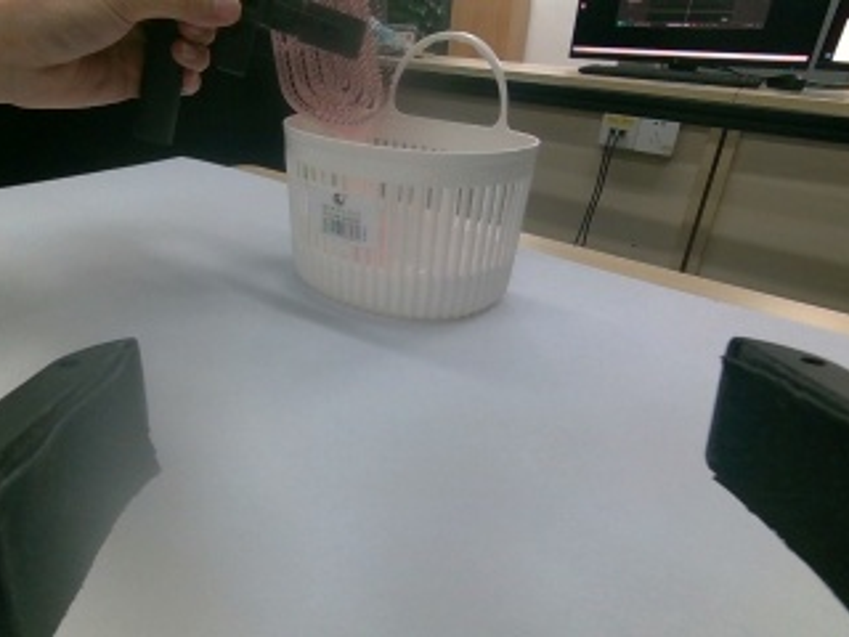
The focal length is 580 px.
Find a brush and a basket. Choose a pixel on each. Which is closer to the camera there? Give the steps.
Brush: pixel (325, 72), depth ≈ 35.9 cm
Basket: pixel (409, 226), depth ≈ 31.3 cm
Compare the depths: 31.3 < 35.9
Closer to the camera: basket
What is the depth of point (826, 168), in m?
1.200
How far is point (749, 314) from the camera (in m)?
0.372
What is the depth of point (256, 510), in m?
0.208
